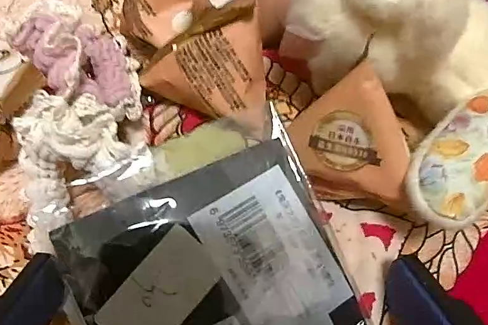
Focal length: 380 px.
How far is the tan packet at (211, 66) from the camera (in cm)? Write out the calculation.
Real size ~ 4.1 cm
Edge pixels: (197, 111), (231, 5)
Apparent size = sqrt((231 - 197)**2 + (111 - 5)**2) = 111 px
Depth = focal length * real size / apparent size = 380 * 4.1 / 111 = 14.0 cm
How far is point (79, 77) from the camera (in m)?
0.107
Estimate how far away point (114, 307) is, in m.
0.084
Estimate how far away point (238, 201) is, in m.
0.098
